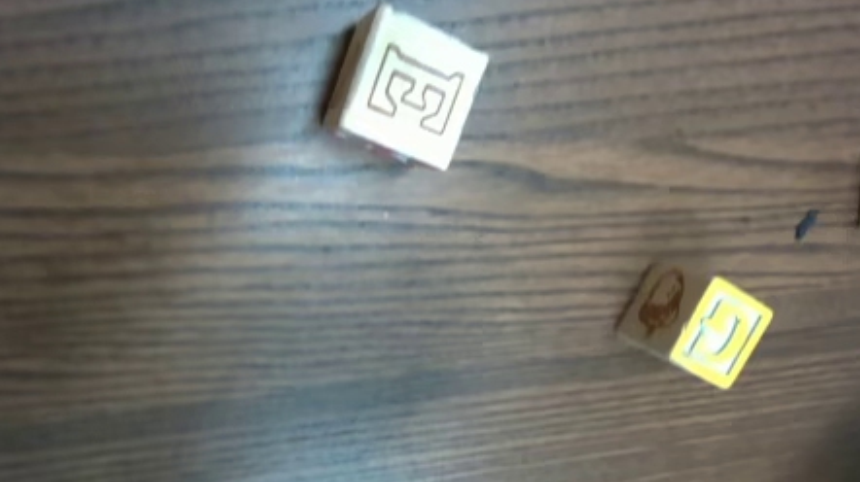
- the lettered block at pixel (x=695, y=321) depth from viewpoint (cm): 19.7
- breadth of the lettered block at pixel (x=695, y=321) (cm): 4.1
